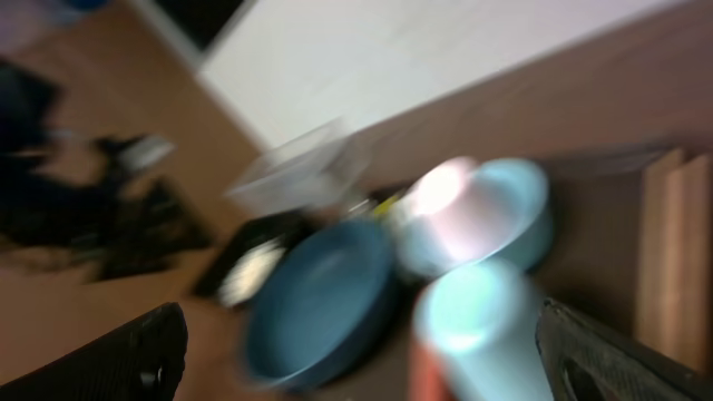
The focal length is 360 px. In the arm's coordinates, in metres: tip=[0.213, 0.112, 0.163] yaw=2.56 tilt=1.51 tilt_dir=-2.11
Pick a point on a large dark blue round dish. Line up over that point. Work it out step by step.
Large dark blue round dish: pixel (328, 296)
Spot straight below the gripper: below the picture
Error right in the picture: about -0.170 m
Error up in the picture: about 0.252 m
Picture right, in the arm's axes = (cos(yaw), sin(yaw)) = (cos(2.56), sin(2.56)) = (-0.836, 0.549)
Picture up, in the arm's axes = (-sin(yaw), cos(yaw)) = (-0.549, -0.836)
Move = error right * picture right + error up * picture up = -0.170 * (-0.836, 0.549) + 0.252 * (-0.549, -0.836) = (0.004, -0.304) m
New position = tip + move = (0.213, 0.112) + (0.004, -0.304) = (0.217, -0.192) m
Length of the move = sqrt(0.004^2 + (-0.304)^2) = 0.304 m
Lined up already (within 0.02 m)? 0.304 >= 0.02, so no
